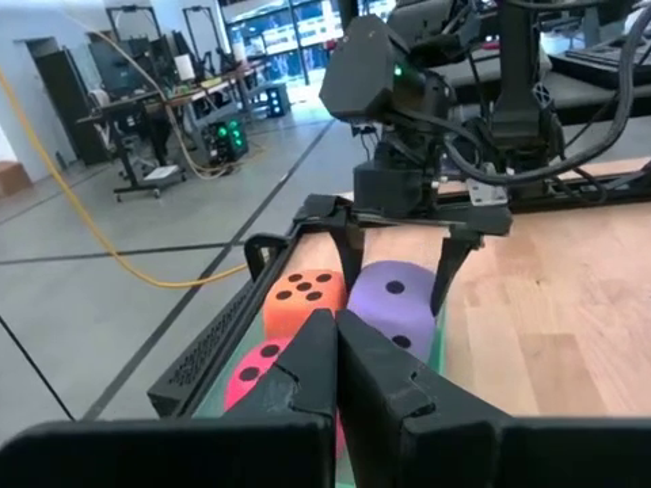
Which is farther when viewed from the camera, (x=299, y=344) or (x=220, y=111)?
(x=220, y=111)

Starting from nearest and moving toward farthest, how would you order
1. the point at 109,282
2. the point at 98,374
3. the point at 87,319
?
1. the point at 98,374
2. the point at 87,319
3. the point at 109,282

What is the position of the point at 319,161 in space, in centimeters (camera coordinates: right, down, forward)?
(-6.5, -76.2, 410.1)

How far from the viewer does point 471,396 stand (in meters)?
0.066

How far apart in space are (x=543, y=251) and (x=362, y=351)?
55.3 centimetres

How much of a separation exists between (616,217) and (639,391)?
31.7cm

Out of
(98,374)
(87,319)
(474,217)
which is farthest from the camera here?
(87,319)

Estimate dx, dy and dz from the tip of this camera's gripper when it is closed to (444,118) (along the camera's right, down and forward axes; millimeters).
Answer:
(98, -126, 270)

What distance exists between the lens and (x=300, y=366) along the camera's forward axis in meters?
0.074

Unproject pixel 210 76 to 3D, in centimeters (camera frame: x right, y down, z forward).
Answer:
(-136.7, -199.1, 513.4)

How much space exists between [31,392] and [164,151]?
10.978ft

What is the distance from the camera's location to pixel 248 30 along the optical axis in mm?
5275

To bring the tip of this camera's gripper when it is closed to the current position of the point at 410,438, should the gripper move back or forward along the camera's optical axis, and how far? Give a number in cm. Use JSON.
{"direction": "back", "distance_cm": 5.3}

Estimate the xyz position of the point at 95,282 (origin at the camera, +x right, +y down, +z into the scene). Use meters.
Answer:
(-1.481, 0.249, 2.712)

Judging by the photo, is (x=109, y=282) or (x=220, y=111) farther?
(x=220, y=111)

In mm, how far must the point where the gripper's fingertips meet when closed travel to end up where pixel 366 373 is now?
35

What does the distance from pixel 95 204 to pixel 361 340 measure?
4948mm

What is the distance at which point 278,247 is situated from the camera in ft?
2.260

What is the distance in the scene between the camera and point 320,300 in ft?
1.347

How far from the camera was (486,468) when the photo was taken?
4.0 centimetres

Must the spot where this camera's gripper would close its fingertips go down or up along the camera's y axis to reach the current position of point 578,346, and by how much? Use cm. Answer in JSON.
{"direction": "down", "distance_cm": 7.3}

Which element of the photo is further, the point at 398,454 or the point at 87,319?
the point at 87,319

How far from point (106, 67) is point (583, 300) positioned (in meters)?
4.908

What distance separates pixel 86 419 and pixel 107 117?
10.481ft

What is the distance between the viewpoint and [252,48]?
17.623 feet

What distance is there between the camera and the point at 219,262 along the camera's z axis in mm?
2653

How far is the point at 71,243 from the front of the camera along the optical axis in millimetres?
3408
